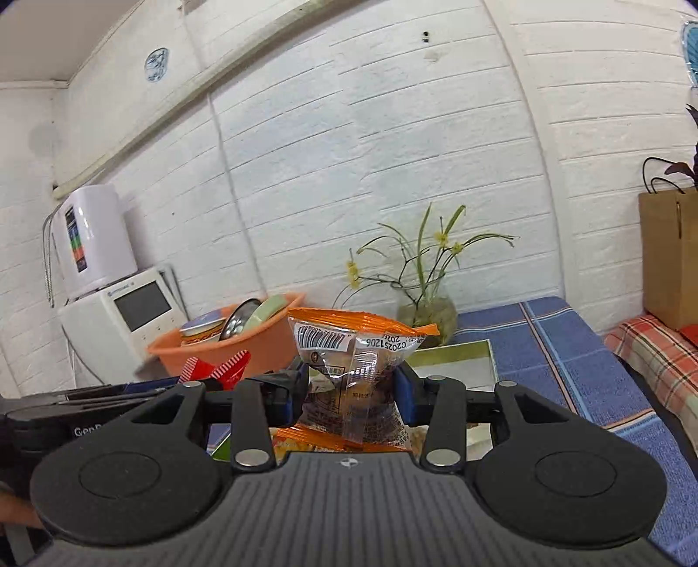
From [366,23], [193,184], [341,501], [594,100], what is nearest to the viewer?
[341,501]

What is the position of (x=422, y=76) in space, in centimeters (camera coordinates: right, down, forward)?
(14.0, -40.2, 53.0)

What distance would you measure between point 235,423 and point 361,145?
2.037ft

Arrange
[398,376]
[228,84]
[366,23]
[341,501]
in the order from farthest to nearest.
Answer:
[228,84], [366,23], [398,376], [341,501]

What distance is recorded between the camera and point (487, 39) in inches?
18.26

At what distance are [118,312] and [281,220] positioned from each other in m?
0.477

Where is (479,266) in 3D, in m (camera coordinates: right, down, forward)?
(0.255, -0.034, 0.610)

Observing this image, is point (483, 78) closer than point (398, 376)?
No

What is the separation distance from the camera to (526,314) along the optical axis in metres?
0.541

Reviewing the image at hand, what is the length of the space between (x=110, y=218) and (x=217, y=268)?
0.357 meters

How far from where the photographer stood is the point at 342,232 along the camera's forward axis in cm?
67.0

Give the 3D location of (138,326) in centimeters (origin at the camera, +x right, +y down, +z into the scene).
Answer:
(-53.9, 10.9, 69.3)

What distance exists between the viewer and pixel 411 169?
1.951ft

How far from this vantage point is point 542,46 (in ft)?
1.414

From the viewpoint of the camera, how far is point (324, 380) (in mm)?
128

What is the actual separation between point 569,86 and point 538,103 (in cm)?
9.3

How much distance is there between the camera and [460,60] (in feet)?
1.631

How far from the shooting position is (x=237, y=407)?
0.257ft

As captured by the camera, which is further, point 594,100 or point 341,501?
point 594,100

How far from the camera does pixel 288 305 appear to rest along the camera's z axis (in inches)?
23.98

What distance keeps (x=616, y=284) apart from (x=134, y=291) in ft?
3.808

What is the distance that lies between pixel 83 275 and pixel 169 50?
0.681 meters

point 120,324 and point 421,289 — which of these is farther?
point 120,324
